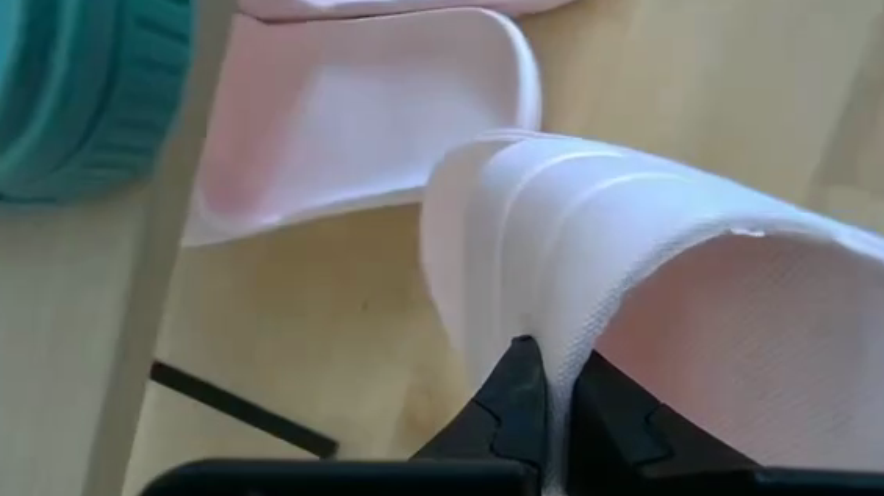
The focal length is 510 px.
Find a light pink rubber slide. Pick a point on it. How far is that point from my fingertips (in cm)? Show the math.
Where the fingertips would meet: pixel (533, 363), depth ≈ 11.0 cm
Light pink rubber slide: pixel (351, 97), depth ≈ 24.1 cm
Forward = object depth - fingertip depth = 24.1 - 11.0 = 13.1 cm
Right of the fingertips ≈ -7.5 cm
Down from the fingertips ≈ -10.3 cm
Straight-line distance = sqrt(forward^2 + right^2 + down^2) = sqrt(13.1^2 + (-7.5)^2 + (-10.3)^2) = 18.3 cm
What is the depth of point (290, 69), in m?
0.24
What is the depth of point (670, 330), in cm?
13.6
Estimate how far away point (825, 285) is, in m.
0.12
